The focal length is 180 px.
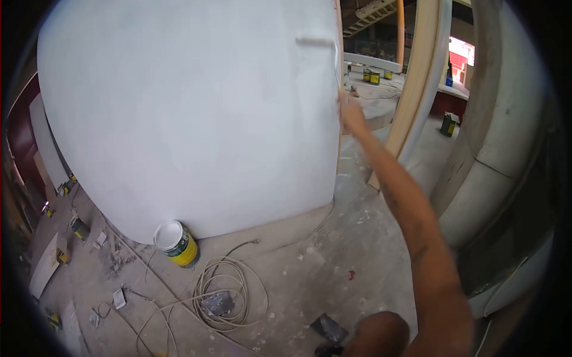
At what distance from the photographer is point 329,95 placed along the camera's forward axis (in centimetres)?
55.8

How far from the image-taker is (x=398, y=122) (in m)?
0.666

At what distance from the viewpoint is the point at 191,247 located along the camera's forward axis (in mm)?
700

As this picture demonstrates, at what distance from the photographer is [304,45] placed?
1.392 feet

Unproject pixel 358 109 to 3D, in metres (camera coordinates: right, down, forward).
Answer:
(0.199, -0.163, 0.433)

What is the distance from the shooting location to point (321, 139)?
681 mm

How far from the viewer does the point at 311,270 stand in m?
0.696

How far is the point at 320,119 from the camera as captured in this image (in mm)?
629

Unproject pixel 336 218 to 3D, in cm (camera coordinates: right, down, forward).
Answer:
(26.9, 23.6, 86.9)

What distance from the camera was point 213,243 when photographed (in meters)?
0.817

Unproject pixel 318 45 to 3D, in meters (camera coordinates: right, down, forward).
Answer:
(0.103, -0.363, 0.433)

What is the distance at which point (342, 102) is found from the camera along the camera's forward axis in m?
0.442
